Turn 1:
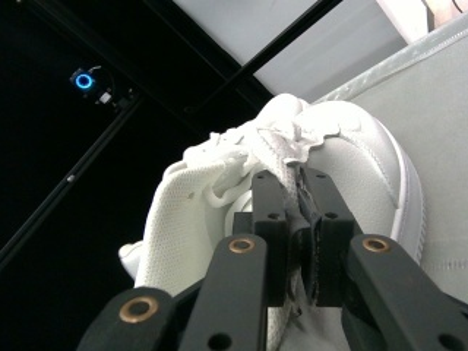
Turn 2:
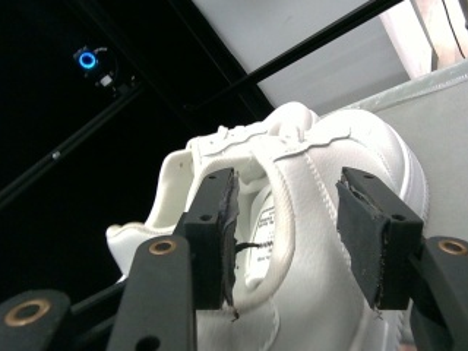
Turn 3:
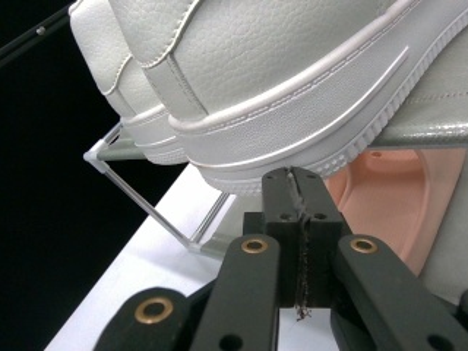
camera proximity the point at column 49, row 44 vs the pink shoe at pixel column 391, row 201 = The pink shoe at pixel column 391, row 201.
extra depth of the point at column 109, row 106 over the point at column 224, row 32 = 1.07 m.
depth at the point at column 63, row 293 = 1.16 m.
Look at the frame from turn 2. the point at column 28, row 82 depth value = 1.14 m.
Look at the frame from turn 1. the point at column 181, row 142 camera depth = 1.48 m.
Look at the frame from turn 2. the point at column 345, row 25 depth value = 0.81 m.
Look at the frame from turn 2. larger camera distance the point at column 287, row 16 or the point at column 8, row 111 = The point at column 287, row 16.
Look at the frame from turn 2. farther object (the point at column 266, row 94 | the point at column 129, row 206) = The point at column 266, row 94.
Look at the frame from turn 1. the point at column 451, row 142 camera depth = 0.20 m.
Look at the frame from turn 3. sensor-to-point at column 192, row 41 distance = 0.12 m.
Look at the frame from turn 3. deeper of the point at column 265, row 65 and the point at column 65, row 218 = The point at column 65, row 218.
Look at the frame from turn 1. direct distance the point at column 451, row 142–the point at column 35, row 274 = 1.21 m.
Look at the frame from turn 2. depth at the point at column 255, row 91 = 1.73 m.
